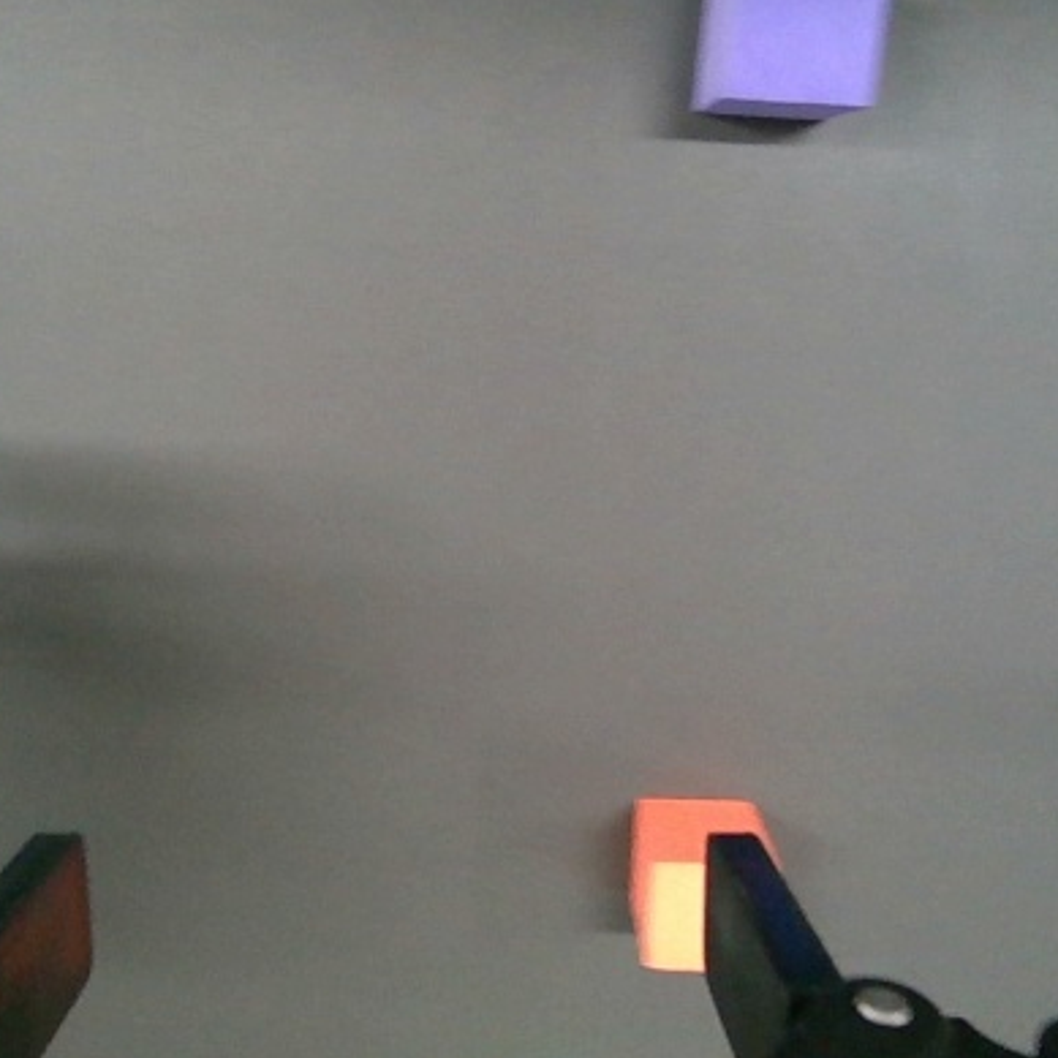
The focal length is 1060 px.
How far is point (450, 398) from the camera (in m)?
0.53
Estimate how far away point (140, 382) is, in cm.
53.3
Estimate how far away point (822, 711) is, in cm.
55.9
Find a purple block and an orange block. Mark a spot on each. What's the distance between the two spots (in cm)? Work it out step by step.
Purple block: at (792, 33), depth ~ 43.1 cm
Orange block: at (670, 828), depth ~ 55.2 cm
Offset in the image plane ~ 36.6 cm
Depth offset = 55.2 - 43.1 = 12.1 cm
Distance = sqrt(offset in the image plane**2 + depth offset**2) = sqrt(36.6**2 + 12.1**2) = 38.5 cm
